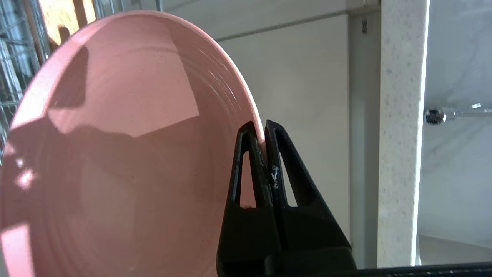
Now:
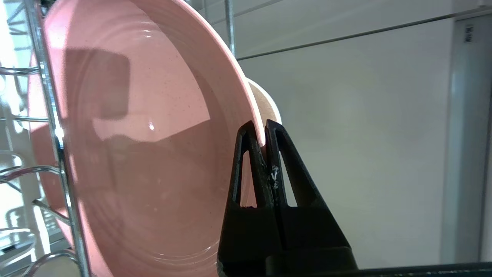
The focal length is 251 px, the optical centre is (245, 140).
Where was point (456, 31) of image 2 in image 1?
[351, 26]
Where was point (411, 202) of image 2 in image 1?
[329, 167]
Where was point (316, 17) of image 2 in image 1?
[248, 11]
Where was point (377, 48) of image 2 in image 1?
[296, 39]
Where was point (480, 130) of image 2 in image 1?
[371, 105]
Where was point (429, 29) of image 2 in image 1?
[332, 23]
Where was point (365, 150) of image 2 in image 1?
[293, 126]
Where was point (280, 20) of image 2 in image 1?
[219, 13]
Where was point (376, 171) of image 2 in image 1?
[302, 144]
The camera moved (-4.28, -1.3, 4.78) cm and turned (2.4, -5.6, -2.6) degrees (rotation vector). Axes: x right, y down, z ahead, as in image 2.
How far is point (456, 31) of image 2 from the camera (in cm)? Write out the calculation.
Match in image 1: (351, 26)
Lens distortion: small
With the camera's turn undone = (351, 26) rotated by (-2.4, 5.6, 2.6) degrees = (384, 39)
Shift in x = 384 − 456 = -72 px
Pixels from centre = 384 − 245 = 139 px
Depth = (focal length × move right − pixels from centre × move ahead) ÷ shift = (251 × (-4.28) − 139 × 4.78) ÷ (-72) = (-1074.28 − 664.42) ÷ (-72) = -1738.7 ÷ (-72) = 24.1 cm
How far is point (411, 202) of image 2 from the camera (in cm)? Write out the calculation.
Match in image 1: (329, 167)
Lens distortion: small
With the camera's turn undone = (329, 167) rotated by (-2.4, 5.6, 2.6) degrees = (356, 183)
Shift in x = 356 − 411 = -55 px
Pixels from centre = 356 − 245 = 111 px
Depth = (focal length × move right − pixels from centre × move ahead) ÷ shift = (251 × (-4.28) − 111 × 4.78) ÷ (-55) = (-1074.28 − 530.58) ÷ (-55) = -1604.86 ÷ (-55) = 29.2 cm
